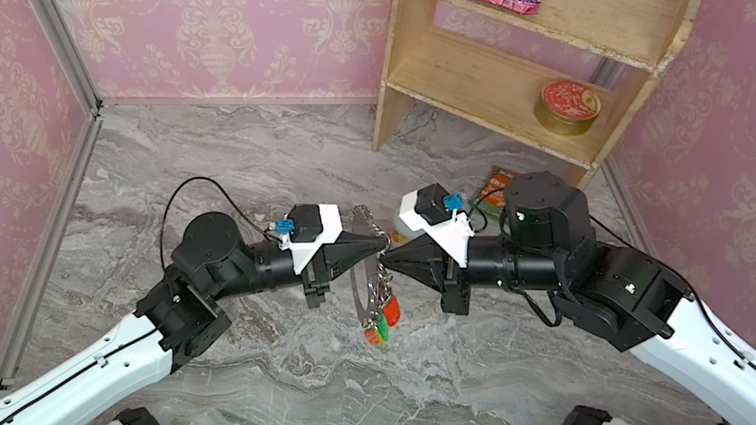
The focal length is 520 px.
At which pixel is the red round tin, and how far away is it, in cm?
(565, 108), 87.3 cm
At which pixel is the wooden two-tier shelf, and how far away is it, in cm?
(569, 120), 86.3 cm
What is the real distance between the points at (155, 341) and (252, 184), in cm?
57.6
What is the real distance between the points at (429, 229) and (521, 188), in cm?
9.8
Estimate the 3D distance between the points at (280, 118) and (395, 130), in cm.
26.6
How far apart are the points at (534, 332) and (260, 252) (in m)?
0.563
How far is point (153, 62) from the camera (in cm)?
119.0
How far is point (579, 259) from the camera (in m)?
0.492
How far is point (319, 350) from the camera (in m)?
0.862
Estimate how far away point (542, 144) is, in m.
0.875
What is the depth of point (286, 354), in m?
0.860
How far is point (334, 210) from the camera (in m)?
0.520
